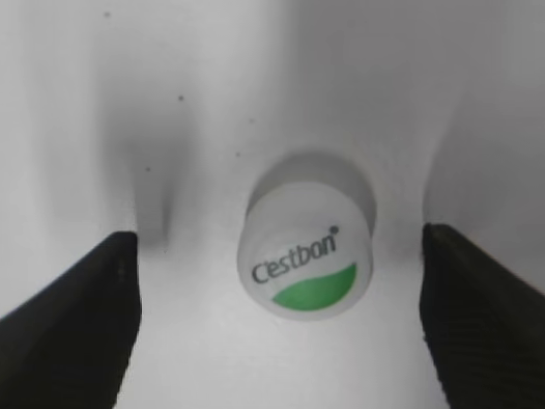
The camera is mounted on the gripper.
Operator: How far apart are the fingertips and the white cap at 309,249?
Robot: 11 mm.
